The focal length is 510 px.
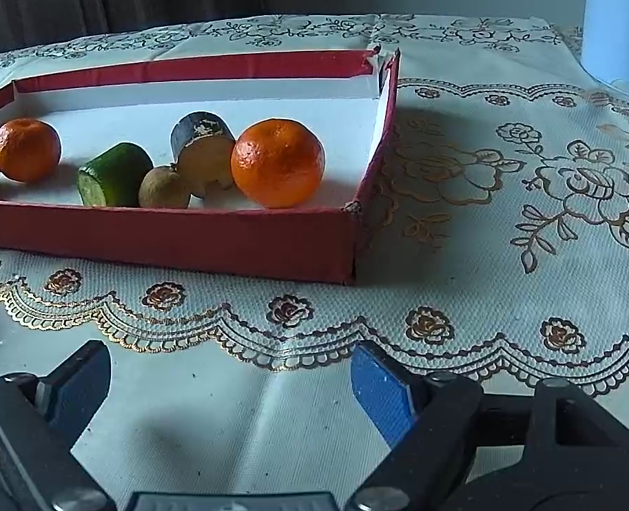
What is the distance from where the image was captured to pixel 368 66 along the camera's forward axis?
1.078 feet

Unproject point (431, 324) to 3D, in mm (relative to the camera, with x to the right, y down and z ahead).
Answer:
(43, 25, 186)

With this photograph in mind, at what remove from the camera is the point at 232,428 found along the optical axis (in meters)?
0.155

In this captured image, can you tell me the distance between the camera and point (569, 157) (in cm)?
27.9

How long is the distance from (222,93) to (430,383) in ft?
1.000

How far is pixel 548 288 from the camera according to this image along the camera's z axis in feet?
0.644

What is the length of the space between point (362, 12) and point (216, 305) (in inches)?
44.65

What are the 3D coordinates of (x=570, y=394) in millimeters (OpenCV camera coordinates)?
(49, 26, 87)

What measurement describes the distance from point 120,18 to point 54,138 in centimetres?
80.6

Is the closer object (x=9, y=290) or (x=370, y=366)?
(x=370, y=366)

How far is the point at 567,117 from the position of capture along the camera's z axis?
1.061ft

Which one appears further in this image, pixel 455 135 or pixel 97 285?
pixel 455 135

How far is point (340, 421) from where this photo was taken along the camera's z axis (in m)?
0.155

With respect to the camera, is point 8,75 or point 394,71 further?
point 8,75

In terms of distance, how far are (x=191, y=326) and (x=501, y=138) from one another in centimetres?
22.1

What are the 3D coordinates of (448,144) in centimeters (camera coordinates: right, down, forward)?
(8.1, -6.4, 29.6)

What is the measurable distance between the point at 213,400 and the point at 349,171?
148 mm

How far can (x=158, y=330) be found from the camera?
0.623ft

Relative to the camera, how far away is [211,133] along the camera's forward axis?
0.246m

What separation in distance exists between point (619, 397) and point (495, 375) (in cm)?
4.8

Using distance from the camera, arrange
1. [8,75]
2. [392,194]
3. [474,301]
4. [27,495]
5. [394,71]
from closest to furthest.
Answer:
[27,495]
[474,301]
[392,194]
[394,71]
[8,75]

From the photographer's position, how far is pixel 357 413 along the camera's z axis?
15.8 centimetres

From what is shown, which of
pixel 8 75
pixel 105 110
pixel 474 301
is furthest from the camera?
pixel 8 75
